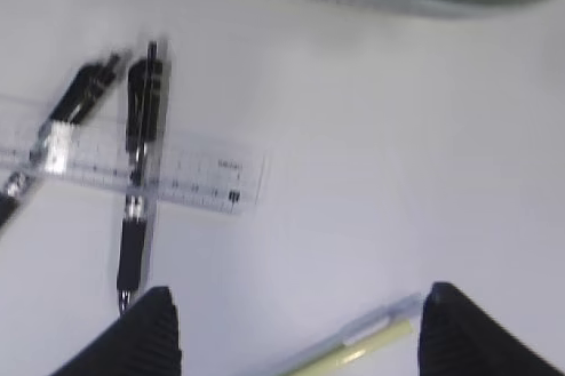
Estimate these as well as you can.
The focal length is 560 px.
The ruler @ column 198, row 176 appears at a camera distance of 0.28 meters.
To grasp the ruler @ column 198, row 176, the jaws have to slide left.
